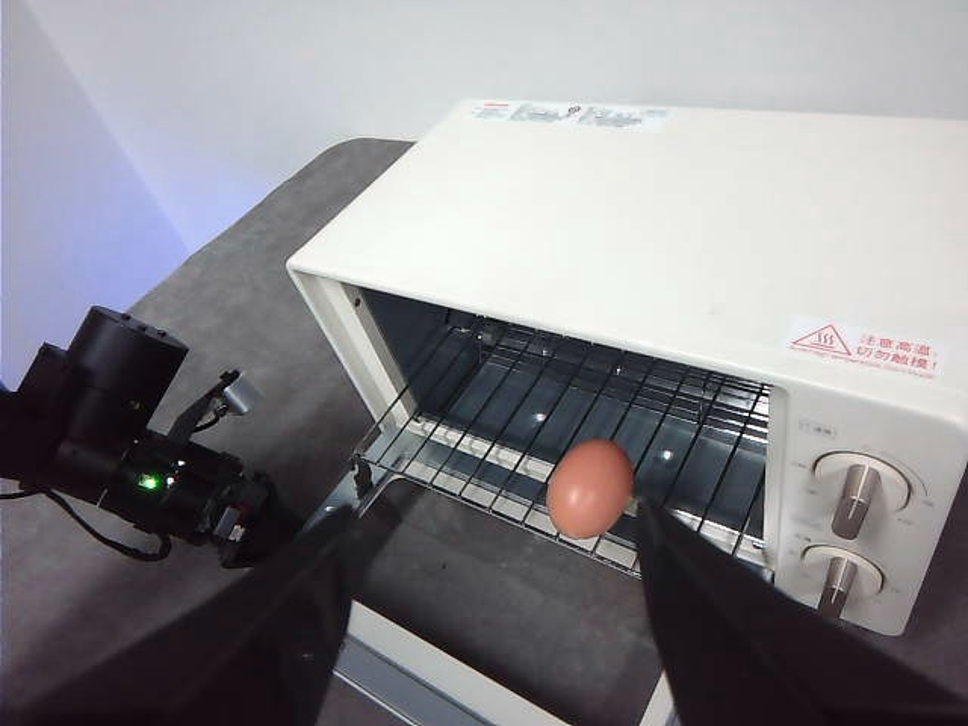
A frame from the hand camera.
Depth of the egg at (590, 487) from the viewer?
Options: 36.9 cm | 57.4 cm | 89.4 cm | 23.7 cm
36.9 cm
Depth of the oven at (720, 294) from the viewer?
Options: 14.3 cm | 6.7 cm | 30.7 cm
30.7 cm
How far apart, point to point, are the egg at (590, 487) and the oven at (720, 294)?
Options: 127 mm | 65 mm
127 mm
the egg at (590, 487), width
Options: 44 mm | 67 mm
44 mm
